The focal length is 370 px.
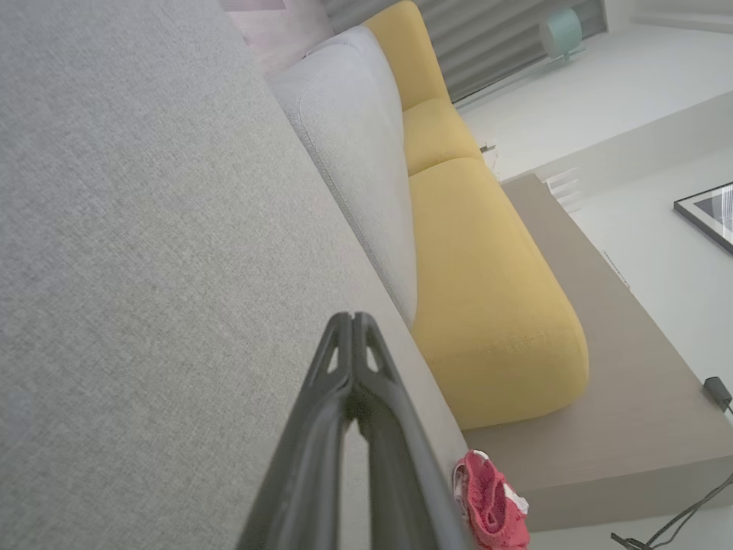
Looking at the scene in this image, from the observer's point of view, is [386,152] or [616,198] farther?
[616,198]

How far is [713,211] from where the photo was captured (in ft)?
4.870

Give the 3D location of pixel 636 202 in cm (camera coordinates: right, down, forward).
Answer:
(124.0, -33.5, 175.7)

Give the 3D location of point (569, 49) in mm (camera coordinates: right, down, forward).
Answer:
(1438, -1604, 2723)

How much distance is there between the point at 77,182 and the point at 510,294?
2.852 feet

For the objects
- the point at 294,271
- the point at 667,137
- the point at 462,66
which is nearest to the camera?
the point at 294,271

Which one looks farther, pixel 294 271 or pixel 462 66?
pixel 462 66

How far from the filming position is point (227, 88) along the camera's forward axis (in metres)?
0.310

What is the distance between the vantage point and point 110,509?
13.1 cm

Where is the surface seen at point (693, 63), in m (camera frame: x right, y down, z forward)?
(1.741, -1.126, 2.012)

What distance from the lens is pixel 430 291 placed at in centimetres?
101.0

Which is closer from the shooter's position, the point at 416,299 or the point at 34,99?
the point at 34,99

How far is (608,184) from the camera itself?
6.250 feet

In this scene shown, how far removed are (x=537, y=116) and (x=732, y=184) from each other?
1130 mm

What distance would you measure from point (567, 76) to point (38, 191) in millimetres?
3274

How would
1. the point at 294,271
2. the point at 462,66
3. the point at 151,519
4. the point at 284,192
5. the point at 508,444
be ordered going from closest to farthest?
the point at 151,519, the point at 294,271, the point at 284,192, the point at 508,444, the point at 462,66

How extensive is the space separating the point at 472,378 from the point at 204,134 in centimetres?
76.4

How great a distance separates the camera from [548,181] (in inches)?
73.43

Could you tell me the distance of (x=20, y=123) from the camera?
0.463ft

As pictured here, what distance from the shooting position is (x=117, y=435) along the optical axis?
140 millimetres

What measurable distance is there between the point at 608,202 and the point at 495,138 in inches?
32.89

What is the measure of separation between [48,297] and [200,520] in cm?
11.8

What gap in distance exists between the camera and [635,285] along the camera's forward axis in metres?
1.412
